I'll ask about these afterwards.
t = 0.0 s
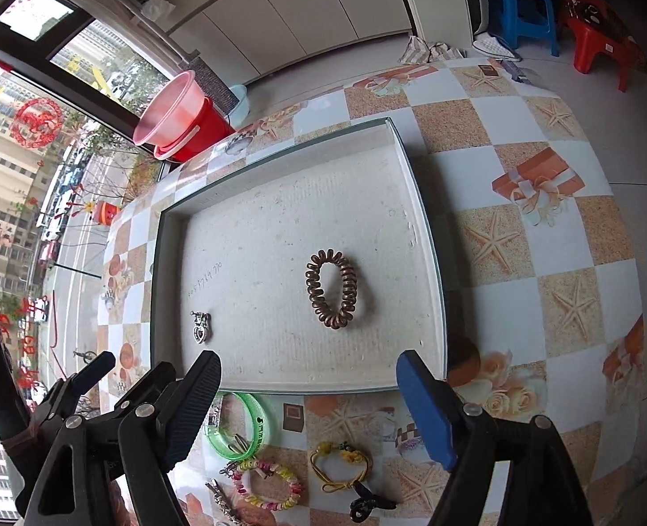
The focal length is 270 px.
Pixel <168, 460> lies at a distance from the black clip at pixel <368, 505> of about 173 millimeters.
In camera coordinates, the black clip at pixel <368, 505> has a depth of 143 millimeters.
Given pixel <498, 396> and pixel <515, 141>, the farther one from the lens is pixel <515, 141>.
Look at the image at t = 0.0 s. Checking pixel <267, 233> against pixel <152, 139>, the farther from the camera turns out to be pixel <152, 139>.
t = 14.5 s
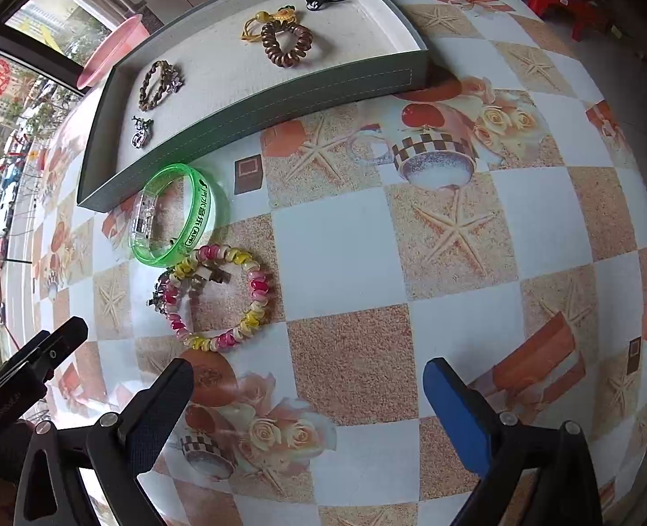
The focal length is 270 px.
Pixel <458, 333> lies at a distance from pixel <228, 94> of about 223 millimeters.
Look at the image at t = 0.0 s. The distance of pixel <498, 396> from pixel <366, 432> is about 105 millimeters.
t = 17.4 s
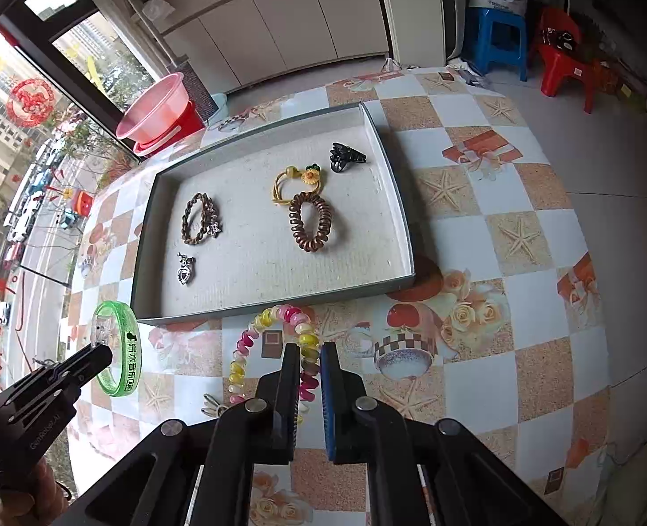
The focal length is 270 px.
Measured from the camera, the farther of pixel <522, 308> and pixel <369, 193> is pixel <369, 193>.
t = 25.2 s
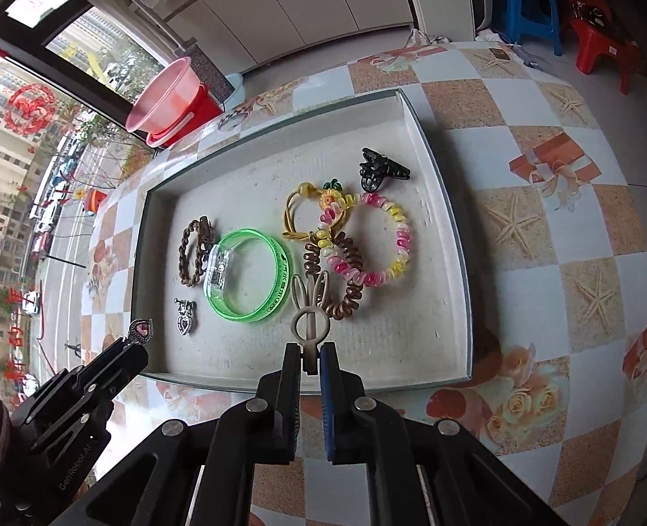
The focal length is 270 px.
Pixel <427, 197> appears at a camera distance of 184 millimeters.
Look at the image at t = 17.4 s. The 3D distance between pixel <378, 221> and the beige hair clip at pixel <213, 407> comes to 236 millimeters.
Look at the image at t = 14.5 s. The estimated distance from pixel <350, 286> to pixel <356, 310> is 12 millimeters.
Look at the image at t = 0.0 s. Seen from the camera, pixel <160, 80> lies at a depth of 1092 millimeters.
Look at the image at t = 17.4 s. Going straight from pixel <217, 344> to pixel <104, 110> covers 1303 millimeters.
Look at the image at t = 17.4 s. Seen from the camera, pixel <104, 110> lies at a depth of 792 millimeters.
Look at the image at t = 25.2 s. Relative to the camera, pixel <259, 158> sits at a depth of 249 millimeters.
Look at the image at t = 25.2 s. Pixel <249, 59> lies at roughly 1152 millimeters from the camera.
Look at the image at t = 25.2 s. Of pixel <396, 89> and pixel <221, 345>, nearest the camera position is pixel <396, 89>.
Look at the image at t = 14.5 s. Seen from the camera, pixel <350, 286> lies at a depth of 141 millimeters.
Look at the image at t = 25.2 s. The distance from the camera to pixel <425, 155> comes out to 170 millimeters.
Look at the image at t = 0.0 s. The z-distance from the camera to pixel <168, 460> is 54 millimeters.
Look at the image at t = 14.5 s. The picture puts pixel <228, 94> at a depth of 173 millimeters.
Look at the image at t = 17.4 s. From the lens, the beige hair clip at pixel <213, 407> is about 221 millimeters away.
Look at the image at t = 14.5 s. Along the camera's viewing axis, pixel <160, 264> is 152 millimeters out.
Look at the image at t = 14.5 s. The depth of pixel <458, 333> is 125 millimeters.
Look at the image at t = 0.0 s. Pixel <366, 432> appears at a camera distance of 180 millimeters.
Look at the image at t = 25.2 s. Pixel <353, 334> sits 178 millimeters from the camera.
